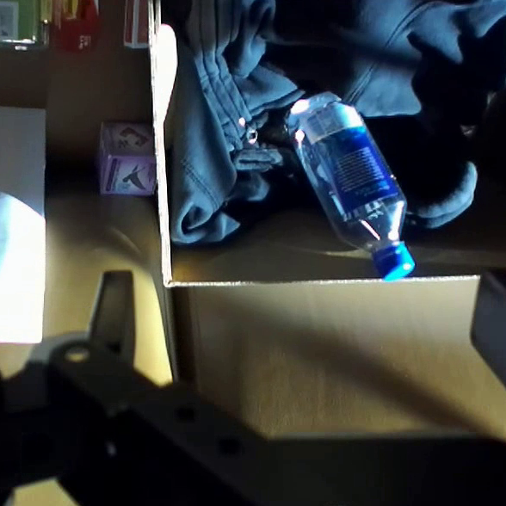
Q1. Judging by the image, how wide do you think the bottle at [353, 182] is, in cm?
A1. 6.6 cm

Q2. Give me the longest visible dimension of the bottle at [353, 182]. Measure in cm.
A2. 18.4 cm

